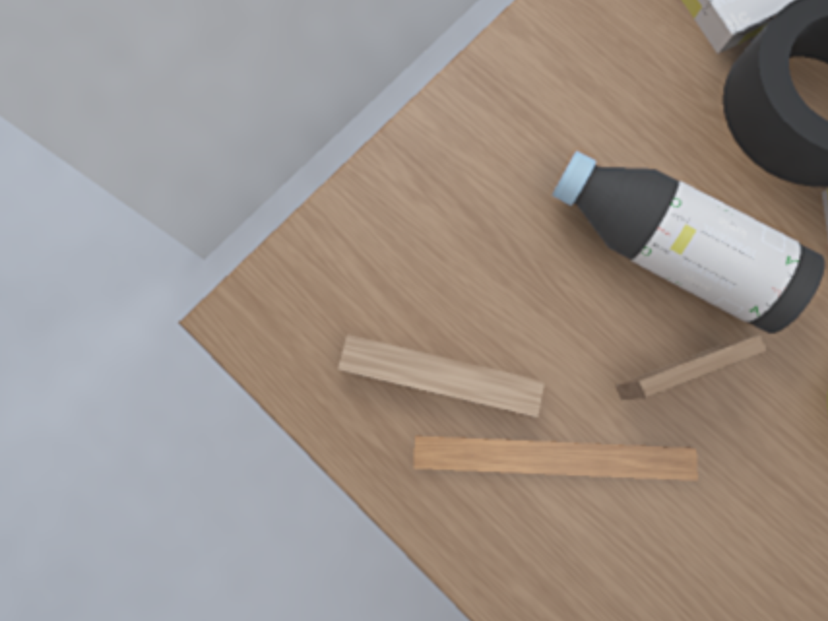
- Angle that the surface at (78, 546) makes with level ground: 0°
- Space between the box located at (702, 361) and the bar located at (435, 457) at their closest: 0.026 m
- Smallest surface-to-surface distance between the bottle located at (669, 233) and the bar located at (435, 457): 0.079 m
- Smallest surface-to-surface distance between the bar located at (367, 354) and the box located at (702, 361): 0.045 m
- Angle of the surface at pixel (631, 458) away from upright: 90°
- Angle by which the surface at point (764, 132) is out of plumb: 0°
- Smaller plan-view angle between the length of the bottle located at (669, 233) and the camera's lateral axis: 30°
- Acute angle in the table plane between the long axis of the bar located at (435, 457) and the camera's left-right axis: 3°
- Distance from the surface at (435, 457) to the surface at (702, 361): 0.157 m
